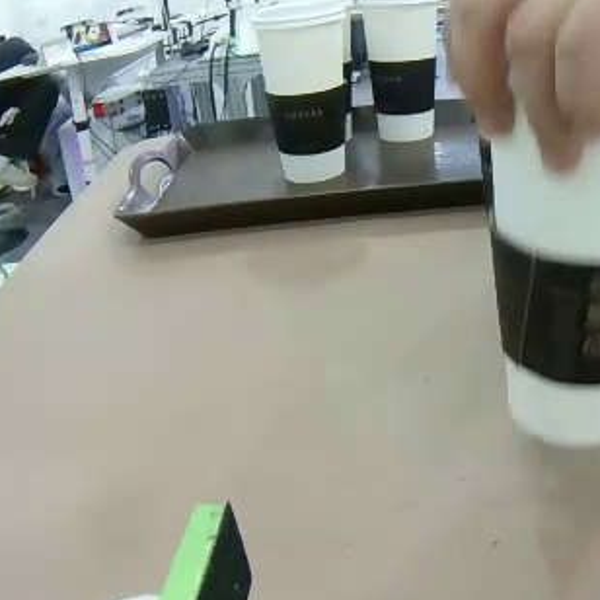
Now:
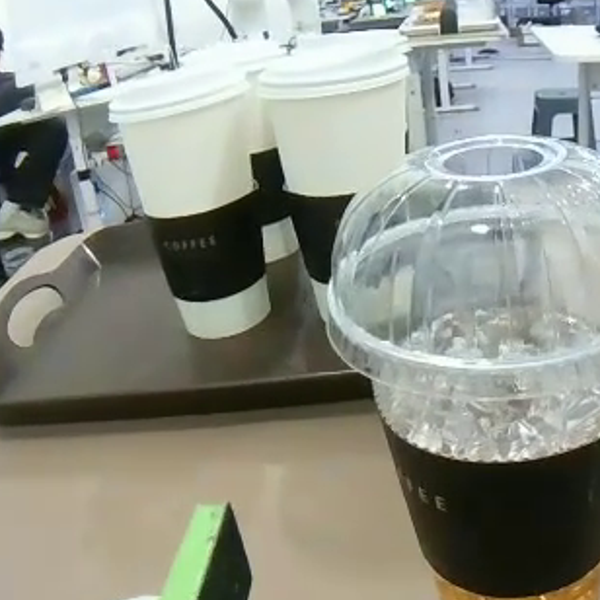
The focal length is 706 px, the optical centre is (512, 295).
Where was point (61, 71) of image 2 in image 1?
[67, 28]
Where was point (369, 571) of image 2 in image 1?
[445, 273]
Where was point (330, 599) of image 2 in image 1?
[424, 285]
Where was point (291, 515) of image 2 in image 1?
[390, 255]
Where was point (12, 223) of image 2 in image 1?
[2, 176]
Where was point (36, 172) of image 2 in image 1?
[26, 128]
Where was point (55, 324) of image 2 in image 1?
[171, 181]
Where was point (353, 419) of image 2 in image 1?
[418, 216]
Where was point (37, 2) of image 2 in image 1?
out of view
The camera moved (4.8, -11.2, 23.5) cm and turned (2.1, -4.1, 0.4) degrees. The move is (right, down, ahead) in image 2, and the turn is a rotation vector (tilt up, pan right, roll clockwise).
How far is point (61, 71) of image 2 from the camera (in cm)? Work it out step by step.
Same point in image 1: (67, 28)
Lens distortion: too large to triangulate
Depth ≈ 181.5 cm
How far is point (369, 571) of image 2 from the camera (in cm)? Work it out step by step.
Same point in image 1: (445, 273)
Lens distortion: too large to triangulate
Depth ≈ 27.6 cm
